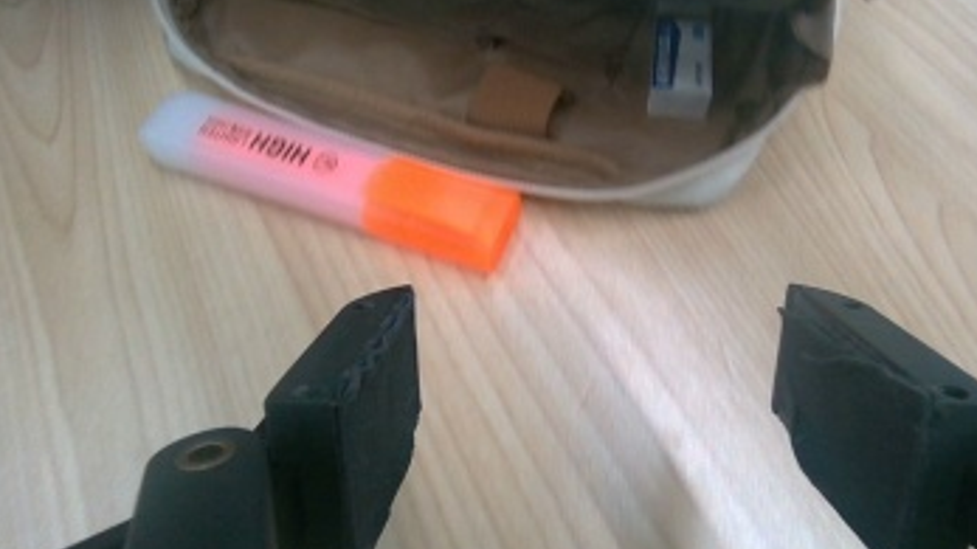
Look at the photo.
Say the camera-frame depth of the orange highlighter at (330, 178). 17.5 centimeters.
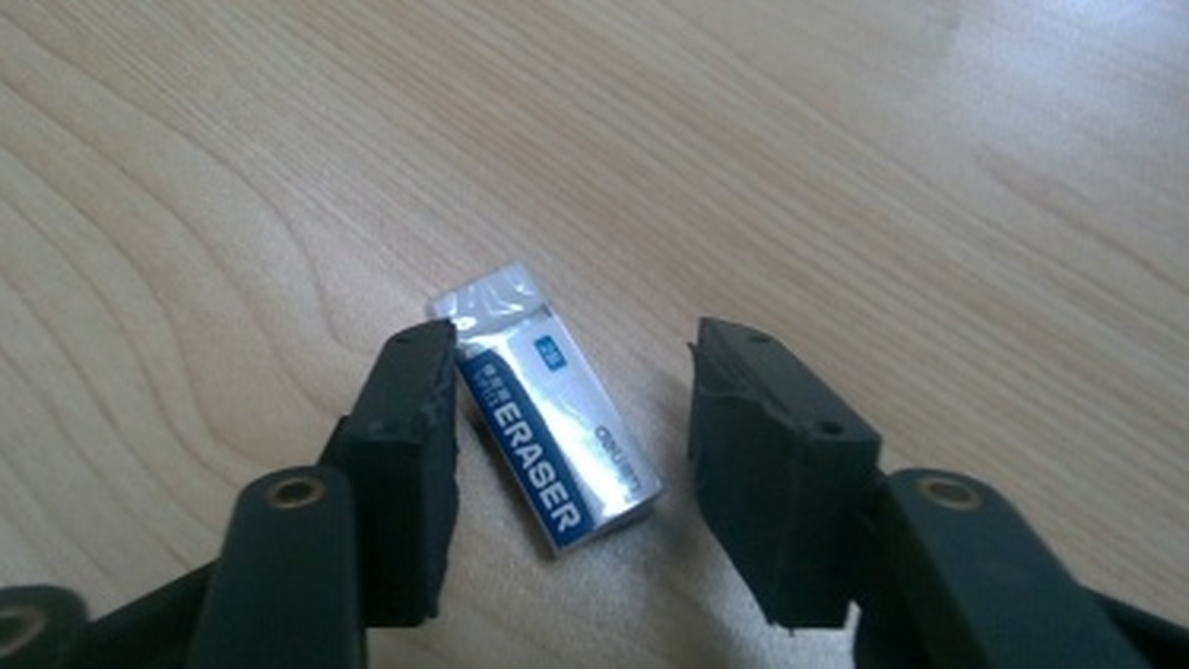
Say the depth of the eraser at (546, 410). 10.5 centimeters.
